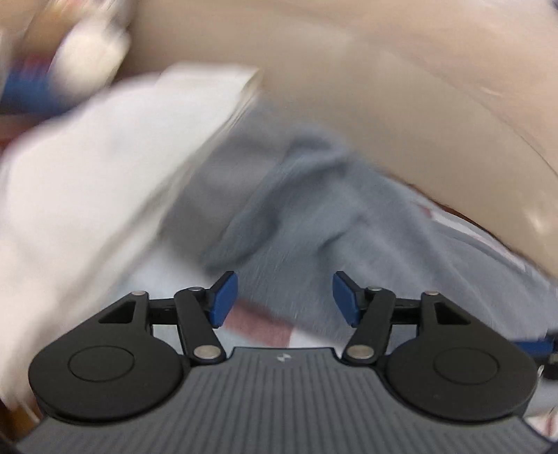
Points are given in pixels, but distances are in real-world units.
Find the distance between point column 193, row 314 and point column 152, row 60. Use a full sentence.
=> The distance from point column 193, row 314 to point column 152, row 60 is 0.638 m.
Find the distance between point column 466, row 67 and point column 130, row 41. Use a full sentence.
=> The distance from point column 466, row 67 to point column 130, row 41 is 0.738 m.
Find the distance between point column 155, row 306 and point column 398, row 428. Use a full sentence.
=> The distance from point column 155, row 306 to point column 398, row 428 is 0.091 m.
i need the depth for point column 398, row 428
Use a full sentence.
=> From where the picture was taken, point column 398, row 428 is about 0.036 m away.
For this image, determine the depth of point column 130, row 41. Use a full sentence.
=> The camera sees point column 130, row 41 at a depth of 0.414 m.
